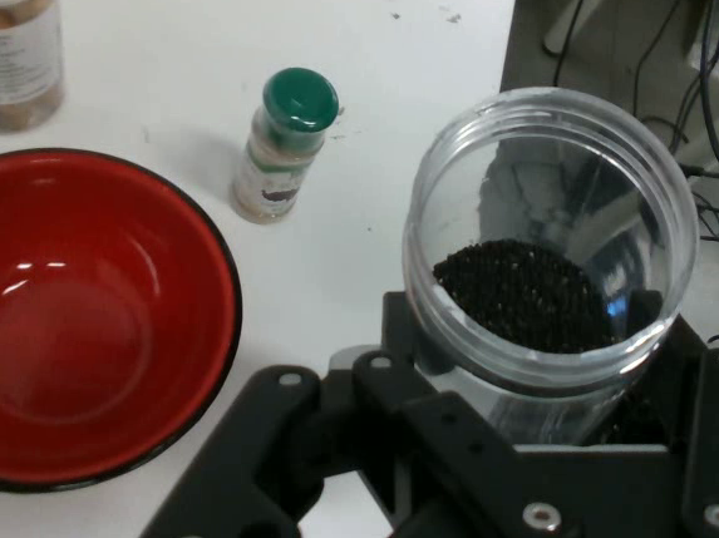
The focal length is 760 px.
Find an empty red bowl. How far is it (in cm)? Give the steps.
Pixel: (88, 319)
Edges: (121, 161), (121, 473)
Size in the image = 473 − 161 = 312 px
Actual size ≈ 14.4 cm
Depth = focal length × actual size ÷ size in the image = 760 × 14.4 ÷ 312 = 35.1 cm
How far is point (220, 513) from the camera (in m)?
0.102
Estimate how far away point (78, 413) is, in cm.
36.1
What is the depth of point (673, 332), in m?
0.168
